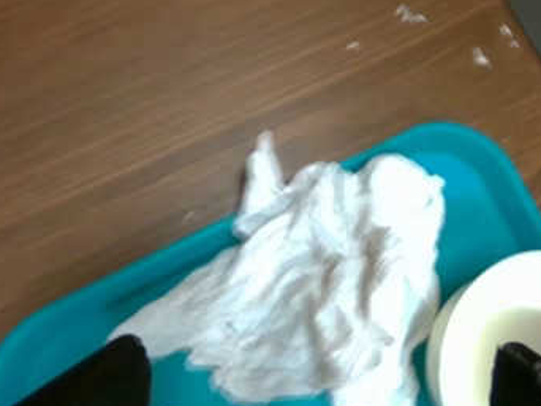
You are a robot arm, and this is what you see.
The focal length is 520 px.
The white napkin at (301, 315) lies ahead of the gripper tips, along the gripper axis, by 0.131 m.
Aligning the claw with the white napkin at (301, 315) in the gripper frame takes 0.010 m to the left and 0.102 m down.
